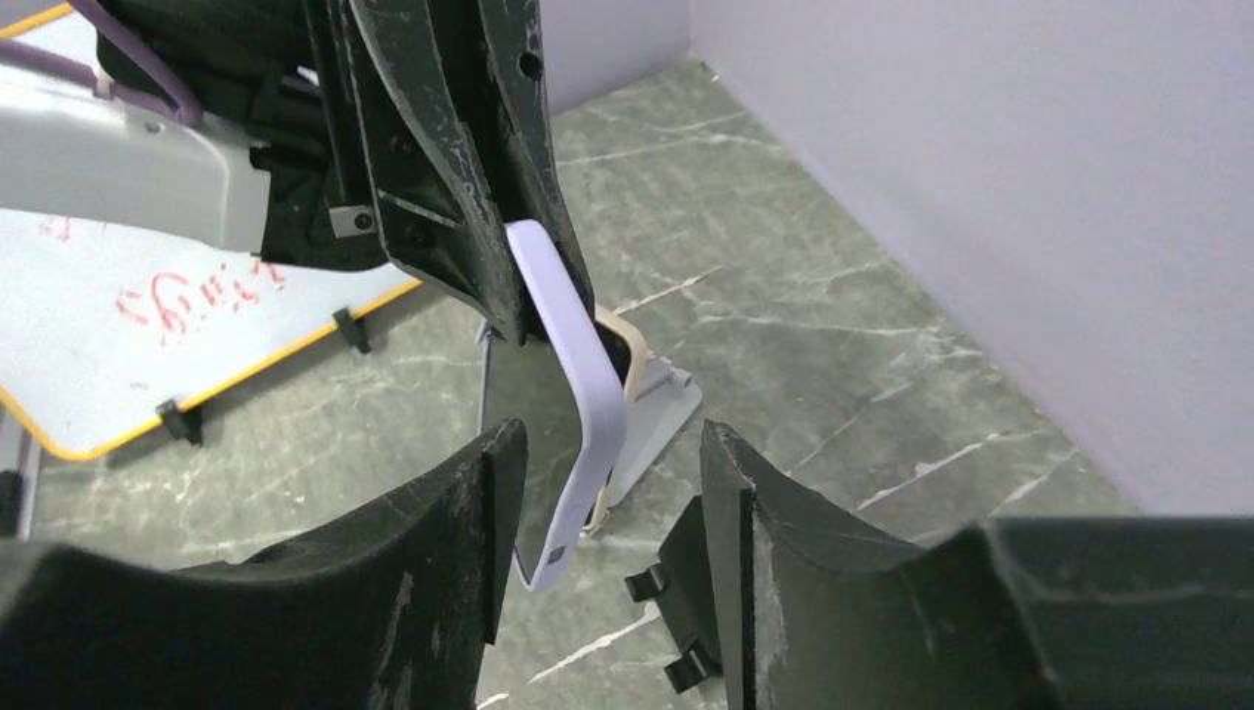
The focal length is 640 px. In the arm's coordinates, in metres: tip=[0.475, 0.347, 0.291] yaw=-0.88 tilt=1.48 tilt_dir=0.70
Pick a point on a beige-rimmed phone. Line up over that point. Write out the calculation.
Beige-rimmed phone: at (629, 346)
Where the gripper would land: (620, 451)
Offset right in the picture ≈ -0.019 m
Offset up in the picture ≈ 0.126 m
Picture right, in the arm's axes = (cos(yaw), sin(yaw)) = (cos(-0.88), sin(-0.88)) = (0.637, -0.771)
Picture up, in the arm's axes = (-sin(yaw), cos(yaw)) = (0.771, 0.637)
Move = offset right × picture right + offset up × picture up = -0.019 × (0.637, -0.771) + 0.126 × (0.771, 0.637) = (0.085, 0.095) m
Target = tip + move = (0.475, 0.347) + (0.085, 0.095) = (0.560, 0.442) m
Length of the move = √(0.085² + 0.095²) = 0.127 m
Lined up before moving (within 0.02 m)? 0.127 ≥ 0.02, so no
